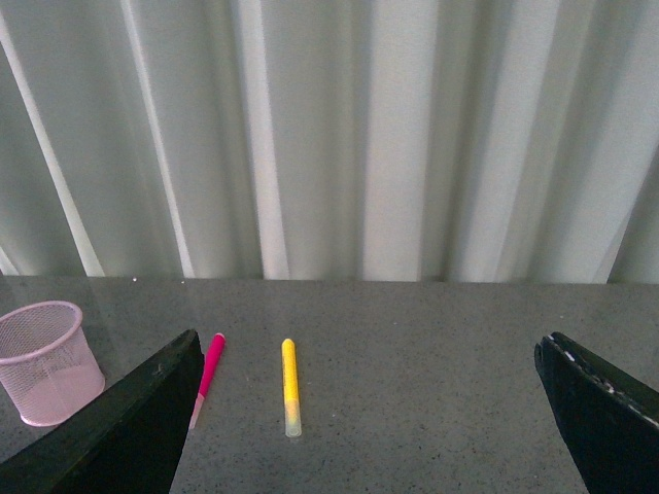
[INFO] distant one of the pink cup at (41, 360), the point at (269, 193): The point at (269, 193).
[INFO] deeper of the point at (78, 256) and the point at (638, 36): The point at (78, 256).
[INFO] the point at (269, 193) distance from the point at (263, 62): 17.6 cm.
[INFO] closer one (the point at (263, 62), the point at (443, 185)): The point at (263, 62).
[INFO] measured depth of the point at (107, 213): 63.1 cm.
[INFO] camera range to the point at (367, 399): 44.2 cm.
